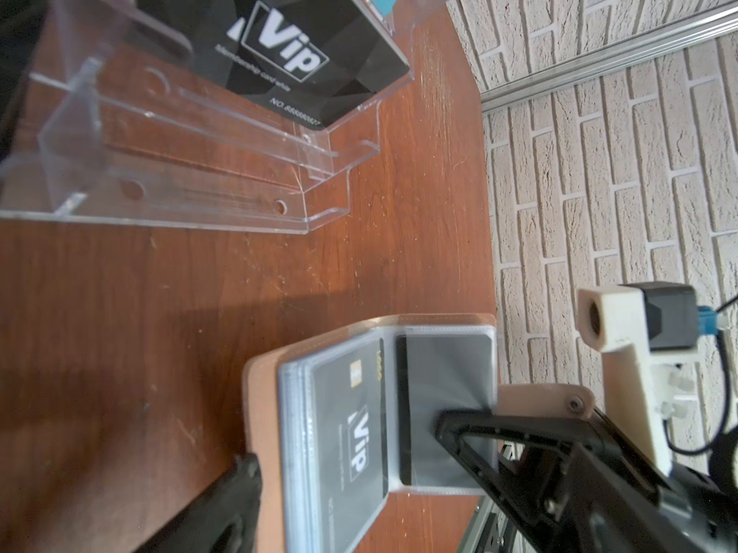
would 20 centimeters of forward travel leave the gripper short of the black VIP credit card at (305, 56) No
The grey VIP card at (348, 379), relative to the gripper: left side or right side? Left
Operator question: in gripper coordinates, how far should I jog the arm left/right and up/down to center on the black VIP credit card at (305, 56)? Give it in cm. Left: 3.7 centimeters, up: 10.7 centimeters
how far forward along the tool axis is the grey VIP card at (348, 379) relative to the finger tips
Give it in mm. About 51 millimeters
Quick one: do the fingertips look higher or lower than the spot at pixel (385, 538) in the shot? Higher
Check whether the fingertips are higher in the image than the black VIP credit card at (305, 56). No
